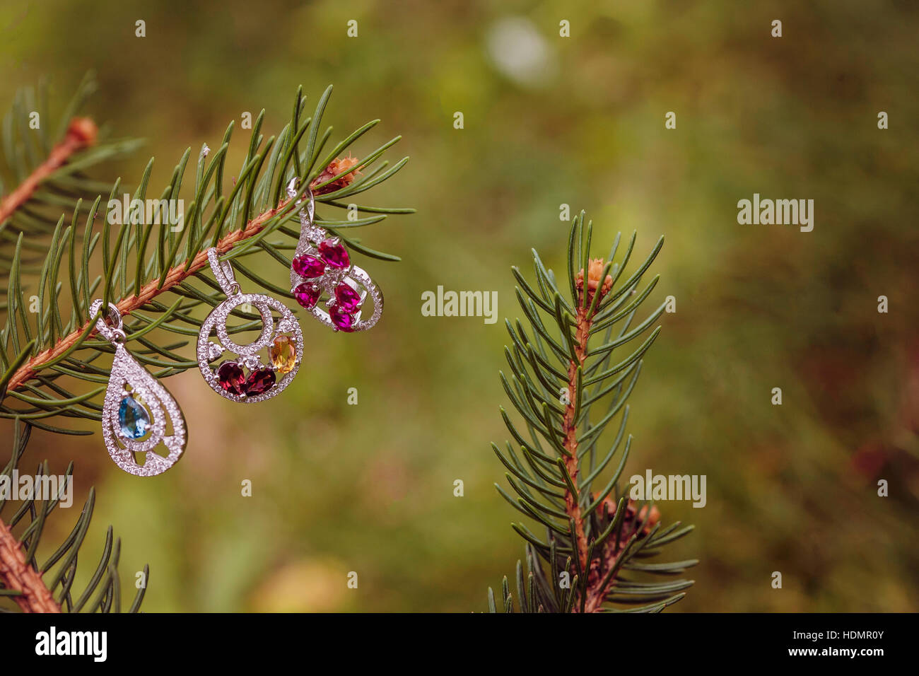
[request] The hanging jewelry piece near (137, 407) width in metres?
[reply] 0.012 m
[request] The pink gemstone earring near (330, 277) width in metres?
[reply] 0.012 m
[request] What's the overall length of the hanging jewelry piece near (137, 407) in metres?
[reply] 0.030 m
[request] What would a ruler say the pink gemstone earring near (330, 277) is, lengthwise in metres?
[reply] 0.029 m
